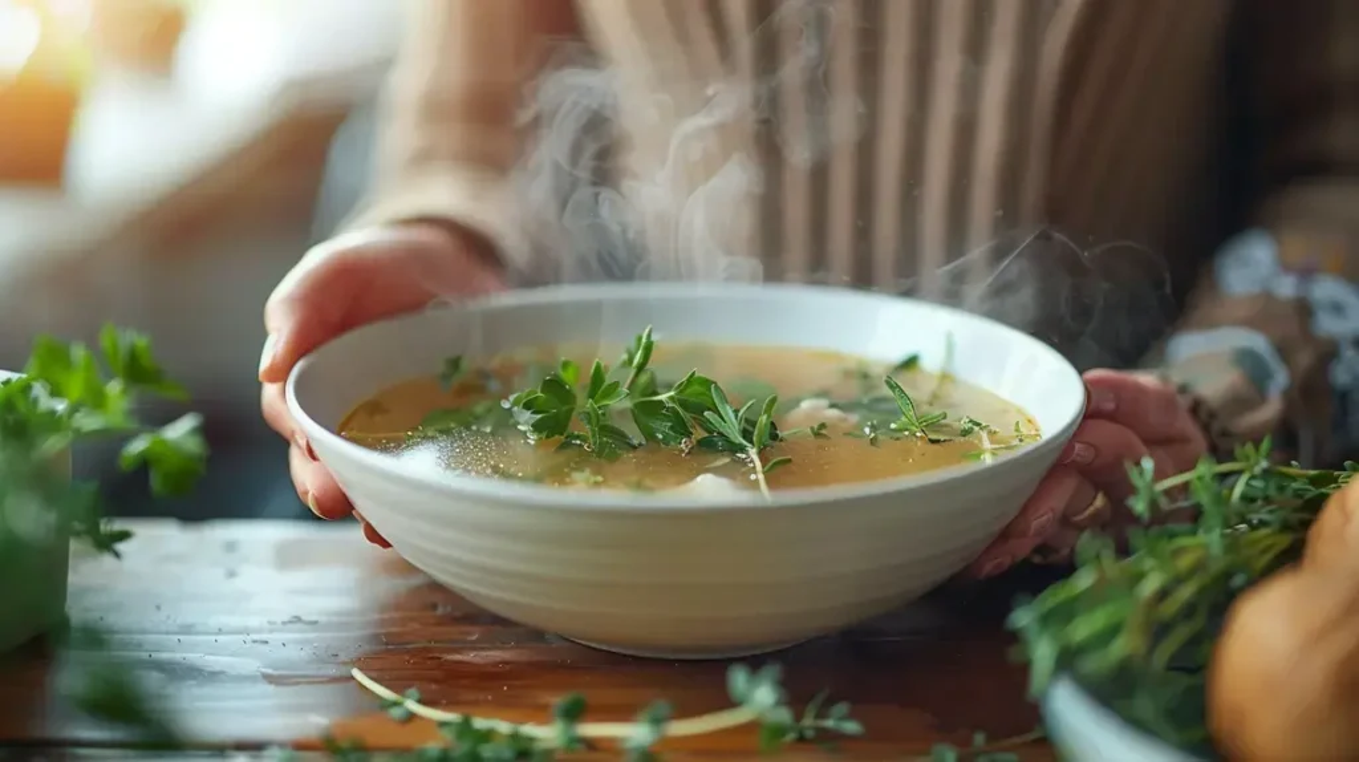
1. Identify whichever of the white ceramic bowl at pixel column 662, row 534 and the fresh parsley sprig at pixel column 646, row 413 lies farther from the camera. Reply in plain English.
The fresh parsley sprig is the farther one.
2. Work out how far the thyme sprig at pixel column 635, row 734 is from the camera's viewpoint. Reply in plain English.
Its depth is about 49.1 centimetres.
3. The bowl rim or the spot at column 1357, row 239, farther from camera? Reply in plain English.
The spot at column 1357, row 239.
